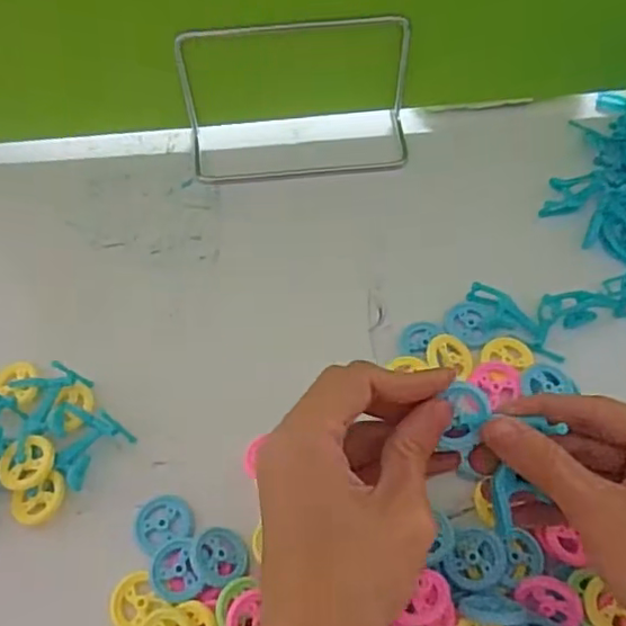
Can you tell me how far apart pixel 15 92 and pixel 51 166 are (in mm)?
53

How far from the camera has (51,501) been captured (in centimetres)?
34.2

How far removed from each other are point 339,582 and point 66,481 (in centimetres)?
17.4

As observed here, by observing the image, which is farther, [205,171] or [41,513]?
[205,171]

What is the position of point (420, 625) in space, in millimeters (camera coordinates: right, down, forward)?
(48, 139, 297)

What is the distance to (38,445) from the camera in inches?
13.95

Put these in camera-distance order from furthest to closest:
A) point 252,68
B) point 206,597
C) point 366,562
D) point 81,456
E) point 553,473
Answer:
point 252,68 > point 81,456 > point 206,597 > point 553,473 > point 366,562

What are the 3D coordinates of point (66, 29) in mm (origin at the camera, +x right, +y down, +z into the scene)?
(-164, -189, 446)

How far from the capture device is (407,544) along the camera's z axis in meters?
0.239

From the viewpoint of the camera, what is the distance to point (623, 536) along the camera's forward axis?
0.250 m

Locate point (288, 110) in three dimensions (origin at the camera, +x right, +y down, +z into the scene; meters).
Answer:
(-0.020, -0.164, 0.544)

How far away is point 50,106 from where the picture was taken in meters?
0.460

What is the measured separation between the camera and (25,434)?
360 millimetres

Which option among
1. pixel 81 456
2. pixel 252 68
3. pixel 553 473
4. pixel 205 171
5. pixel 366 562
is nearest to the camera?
pixel 366 562

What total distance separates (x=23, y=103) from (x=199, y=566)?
0.325 m

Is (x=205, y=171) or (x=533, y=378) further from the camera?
(x=205, y=171)

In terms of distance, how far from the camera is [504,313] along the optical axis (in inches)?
15.56

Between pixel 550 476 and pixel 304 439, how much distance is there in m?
0.101

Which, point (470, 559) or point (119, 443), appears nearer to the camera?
point (470, 559)

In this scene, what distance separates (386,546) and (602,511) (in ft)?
0.284

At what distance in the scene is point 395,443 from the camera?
26.7 centimetres

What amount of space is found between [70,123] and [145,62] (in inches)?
2.78

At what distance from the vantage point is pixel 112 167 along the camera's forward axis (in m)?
0.472
